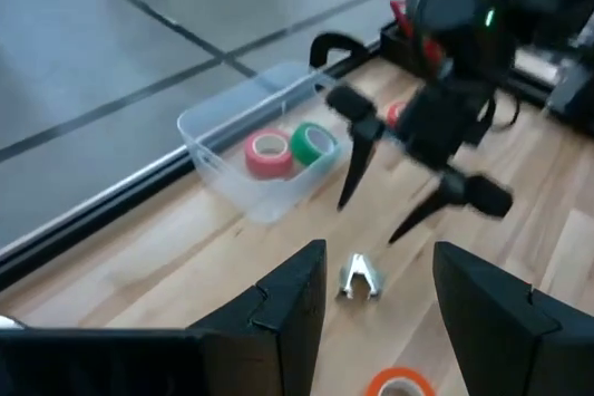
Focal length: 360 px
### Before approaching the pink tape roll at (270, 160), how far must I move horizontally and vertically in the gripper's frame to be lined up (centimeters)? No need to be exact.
11 centimeters left, 5 centimeters down

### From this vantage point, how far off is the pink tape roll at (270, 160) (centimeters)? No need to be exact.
44 centimeters

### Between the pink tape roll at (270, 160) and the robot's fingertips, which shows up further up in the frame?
the pink tape roll at (270, 160)

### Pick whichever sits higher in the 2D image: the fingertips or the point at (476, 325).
the fingertips

